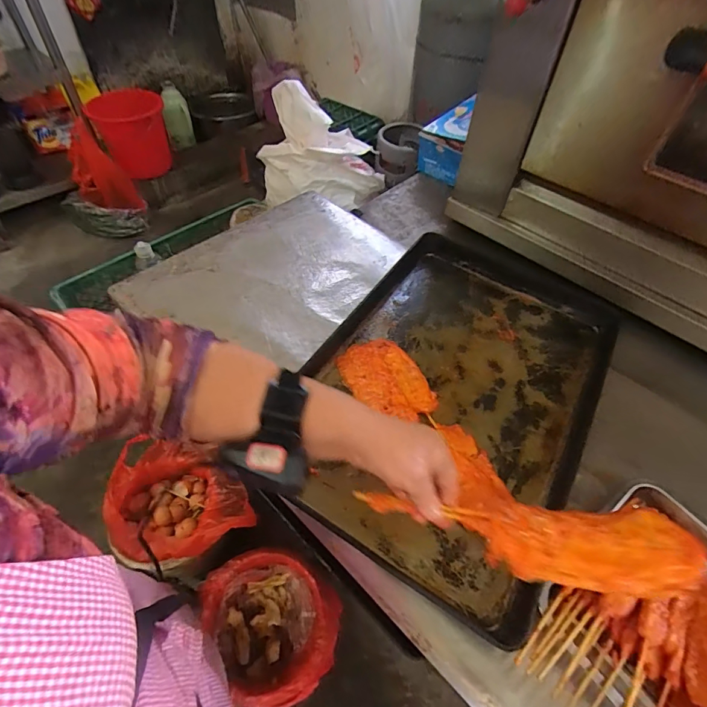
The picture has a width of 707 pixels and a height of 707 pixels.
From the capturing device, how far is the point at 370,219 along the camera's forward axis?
1015mm

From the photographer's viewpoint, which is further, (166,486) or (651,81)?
(166,486)

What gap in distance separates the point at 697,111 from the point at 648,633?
694mm

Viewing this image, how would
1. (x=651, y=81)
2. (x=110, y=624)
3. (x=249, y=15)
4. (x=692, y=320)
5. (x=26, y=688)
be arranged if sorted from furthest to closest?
(x=249, y=15)
(x=692, y=320)
(x=651, y=81)
(x=110, y=624)
(x=26, y=688)

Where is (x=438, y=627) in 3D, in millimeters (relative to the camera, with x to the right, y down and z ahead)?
(100, 321, 476)

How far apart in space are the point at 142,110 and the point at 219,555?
175.7 centimetres

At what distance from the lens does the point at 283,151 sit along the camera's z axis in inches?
44.88

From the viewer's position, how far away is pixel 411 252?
2.705 feet

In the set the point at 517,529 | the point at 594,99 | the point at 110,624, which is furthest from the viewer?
the point at 594,99

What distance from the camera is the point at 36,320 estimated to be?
0.805 ft

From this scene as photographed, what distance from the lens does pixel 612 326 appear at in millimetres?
760

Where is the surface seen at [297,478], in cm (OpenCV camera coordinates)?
(-4.4, 9.8, 32.0)

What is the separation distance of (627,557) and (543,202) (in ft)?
2.43

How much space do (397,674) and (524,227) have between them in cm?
112.7

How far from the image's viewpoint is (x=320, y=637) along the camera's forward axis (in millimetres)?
847

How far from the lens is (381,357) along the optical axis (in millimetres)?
679

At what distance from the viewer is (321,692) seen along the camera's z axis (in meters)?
1.01

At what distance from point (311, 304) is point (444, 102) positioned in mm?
1077

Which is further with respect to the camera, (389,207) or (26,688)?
(389,207)

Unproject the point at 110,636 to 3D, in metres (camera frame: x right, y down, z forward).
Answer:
(-0.127, 0.148, 0.212)

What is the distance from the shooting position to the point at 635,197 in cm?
73.0

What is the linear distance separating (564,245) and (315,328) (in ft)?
1.85

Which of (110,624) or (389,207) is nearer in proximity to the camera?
(110,624)
